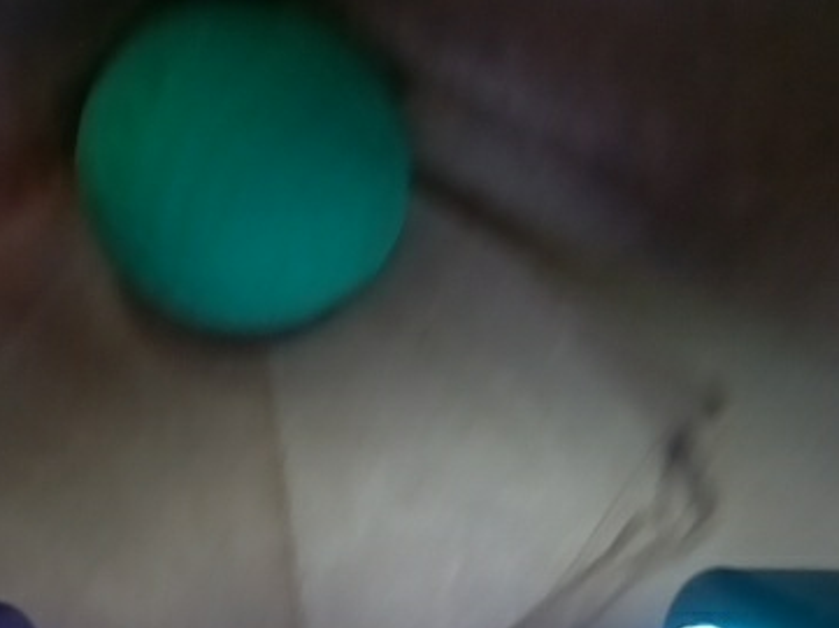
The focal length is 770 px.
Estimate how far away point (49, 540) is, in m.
0.108
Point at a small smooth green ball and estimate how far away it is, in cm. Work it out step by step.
Pixel: (245, 163)
Edge pixels: (122, 43), (363, 284)
Span in the image = √((363 - 122)² + (284 - 43)²) = 341 px
Actual span ≈ 4.1 cm
Distance from the camera = focal length · actual span / span in the image = 770 · 4.1 / 341 = 9.3 cm
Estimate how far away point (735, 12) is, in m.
0.078
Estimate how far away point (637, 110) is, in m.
0.096
